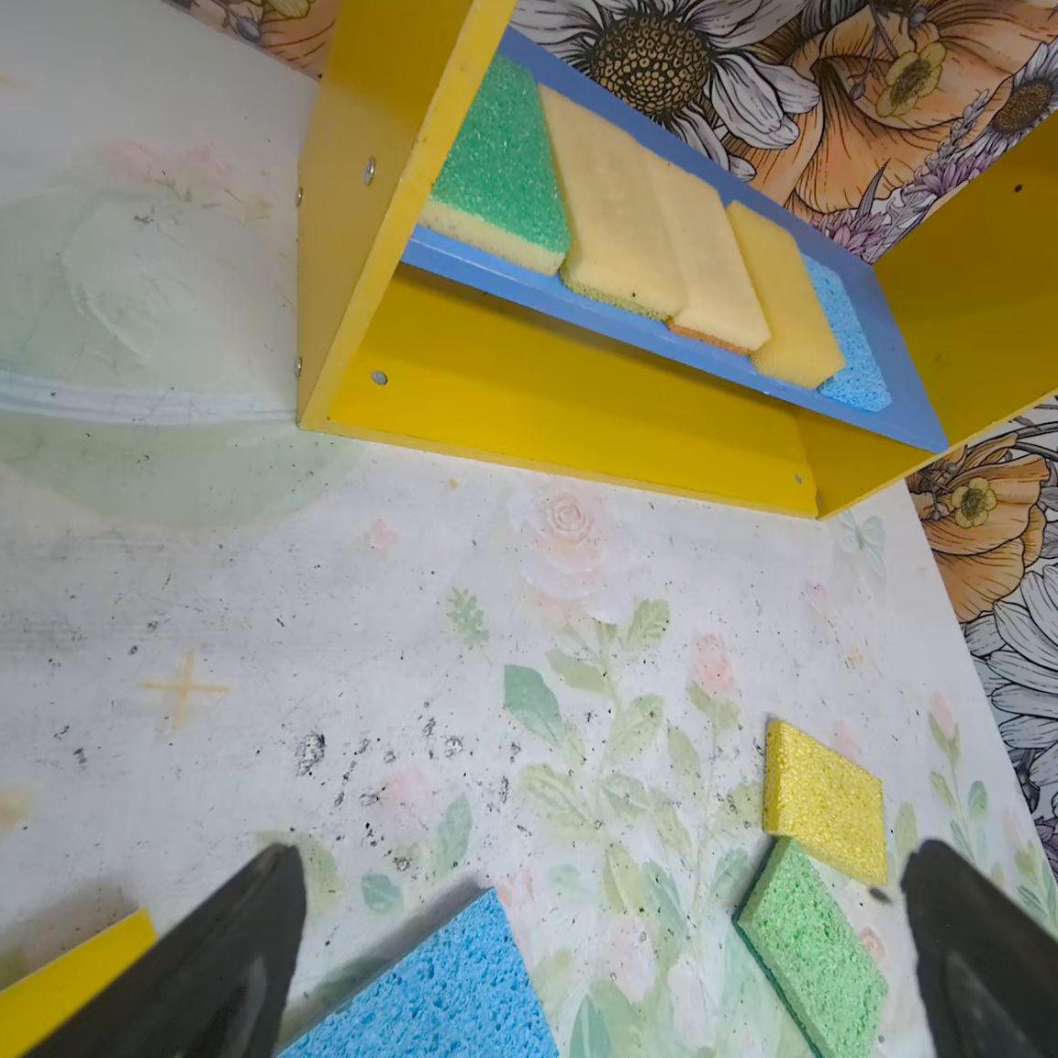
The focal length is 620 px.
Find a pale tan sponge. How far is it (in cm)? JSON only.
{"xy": [798, 357], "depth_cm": 38.7}
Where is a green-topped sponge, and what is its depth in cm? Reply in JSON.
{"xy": [817, 961], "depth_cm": 39.5}
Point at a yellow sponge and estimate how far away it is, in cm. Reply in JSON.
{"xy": [823, 796], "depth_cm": 46.2}
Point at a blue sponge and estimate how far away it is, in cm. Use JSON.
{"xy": [443, 1030], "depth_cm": 26.4}
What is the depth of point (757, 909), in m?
0.38
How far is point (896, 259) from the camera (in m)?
0.60
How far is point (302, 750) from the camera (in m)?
0.29
